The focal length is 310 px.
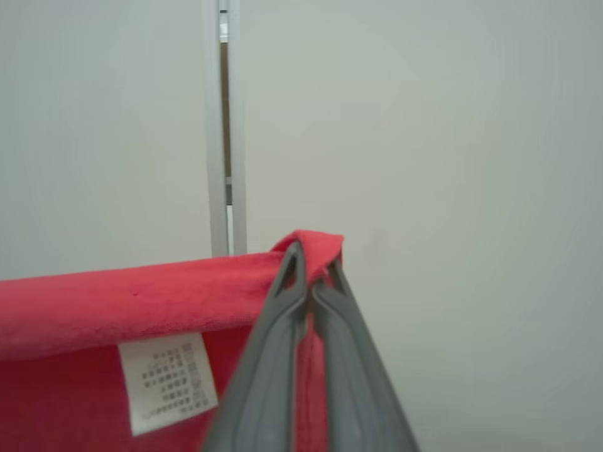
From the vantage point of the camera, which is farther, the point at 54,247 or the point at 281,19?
the point at 54,247

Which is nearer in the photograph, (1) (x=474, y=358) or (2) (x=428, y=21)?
(2) (x=428, y=21)

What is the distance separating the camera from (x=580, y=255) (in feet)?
2.181

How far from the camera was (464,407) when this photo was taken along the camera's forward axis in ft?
2.355

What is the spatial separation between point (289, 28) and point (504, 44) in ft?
1.473

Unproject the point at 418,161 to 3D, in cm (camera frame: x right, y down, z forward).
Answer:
(25.2, -13.8, 66.3)

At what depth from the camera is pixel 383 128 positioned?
0.660 meters

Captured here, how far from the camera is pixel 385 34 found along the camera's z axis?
0.638 m

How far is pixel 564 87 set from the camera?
24.75 inches

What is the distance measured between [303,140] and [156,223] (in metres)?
0.385

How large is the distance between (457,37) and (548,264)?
1.724 ft

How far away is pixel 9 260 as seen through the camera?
2.428 feet

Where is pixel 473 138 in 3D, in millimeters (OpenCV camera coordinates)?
(366, -186, 651)

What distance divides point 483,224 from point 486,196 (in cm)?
6.0

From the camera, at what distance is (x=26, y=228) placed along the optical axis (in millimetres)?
729

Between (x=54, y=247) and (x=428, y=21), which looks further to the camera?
(x=54, y=247)

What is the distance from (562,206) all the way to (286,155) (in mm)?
607

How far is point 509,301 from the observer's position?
0.685 meters

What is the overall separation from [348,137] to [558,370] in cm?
71.9

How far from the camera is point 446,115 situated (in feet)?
2.131

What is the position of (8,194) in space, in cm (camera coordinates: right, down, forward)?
(-70.8, -7.5, 72.2)
